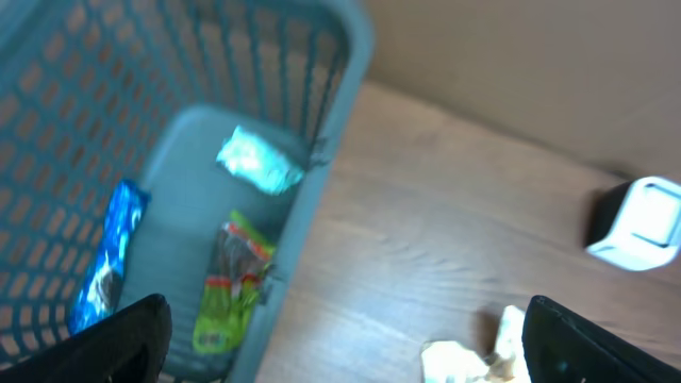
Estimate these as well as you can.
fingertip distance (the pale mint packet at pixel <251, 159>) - 415 millimetres
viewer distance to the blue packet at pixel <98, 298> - 401 millimetres
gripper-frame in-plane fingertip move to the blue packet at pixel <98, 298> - 285 millimetres to the left / 216 millimetres down
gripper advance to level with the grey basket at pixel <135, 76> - 371 millimetres
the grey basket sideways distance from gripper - 254 millimetres to the left
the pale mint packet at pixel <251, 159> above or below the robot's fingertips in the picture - above
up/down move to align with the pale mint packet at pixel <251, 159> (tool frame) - 98 millimetres down
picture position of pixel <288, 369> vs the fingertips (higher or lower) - lower
